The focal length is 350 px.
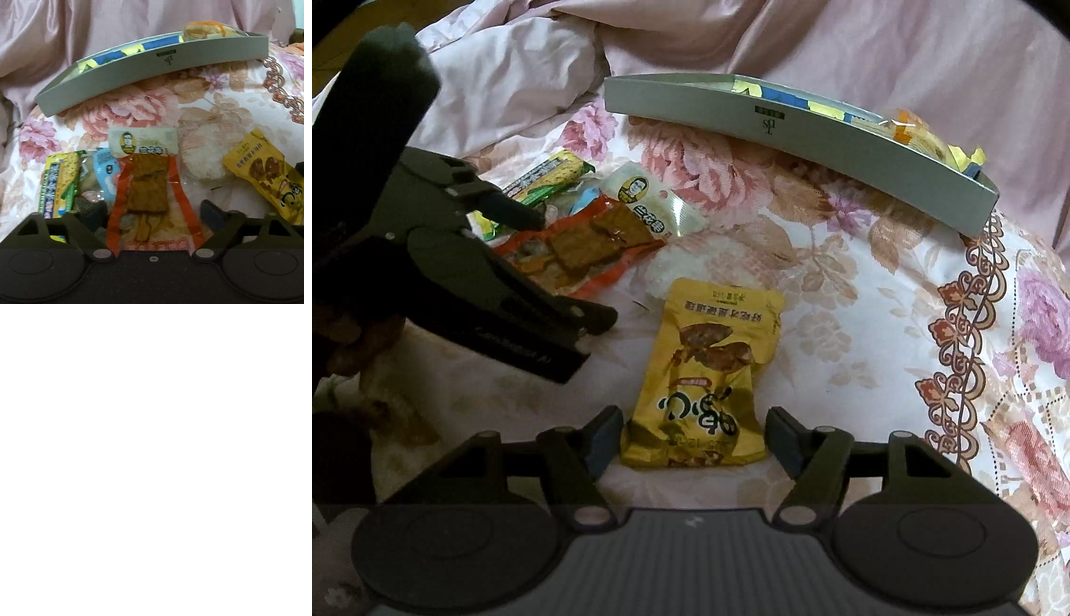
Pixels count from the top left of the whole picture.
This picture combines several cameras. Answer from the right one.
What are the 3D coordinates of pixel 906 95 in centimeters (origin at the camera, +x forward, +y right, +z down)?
(36.1, 31.1, -34.4)

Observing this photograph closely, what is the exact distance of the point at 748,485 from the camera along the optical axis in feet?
0.44

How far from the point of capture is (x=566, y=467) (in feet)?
0.23

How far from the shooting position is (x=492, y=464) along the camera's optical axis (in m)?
0.07

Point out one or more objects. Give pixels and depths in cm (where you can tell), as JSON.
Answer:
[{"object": "clear-wrapped white cracker", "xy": [662, 276]}, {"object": "floral bedspread", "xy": [904, 294], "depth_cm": 22.0}, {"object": "grey tray", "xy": [832, 138], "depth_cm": 19.1}, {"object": "yellow pack", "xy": [710, 374], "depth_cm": 14.4}]

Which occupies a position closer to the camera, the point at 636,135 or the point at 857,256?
the point at 857,256

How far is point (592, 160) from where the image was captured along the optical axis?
1.130ft

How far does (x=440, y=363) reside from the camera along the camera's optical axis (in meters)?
0.16

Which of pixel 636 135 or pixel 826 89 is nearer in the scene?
pixel 636 135

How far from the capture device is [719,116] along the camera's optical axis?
23.0cm

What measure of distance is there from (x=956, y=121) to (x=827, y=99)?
0.21m

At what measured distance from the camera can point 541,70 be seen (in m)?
0.34

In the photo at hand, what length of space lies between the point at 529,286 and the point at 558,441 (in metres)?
0.07

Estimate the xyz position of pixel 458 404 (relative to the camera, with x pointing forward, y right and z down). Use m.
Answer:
(0.147, -0.122, 0.040)

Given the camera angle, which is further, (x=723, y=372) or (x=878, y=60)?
(x=878, y=60)

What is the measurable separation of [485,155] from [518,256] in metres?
0.26

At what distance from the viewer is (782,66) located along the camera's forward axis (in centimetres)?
45.2

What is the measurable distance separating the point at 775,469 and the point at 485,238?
0.861 ft
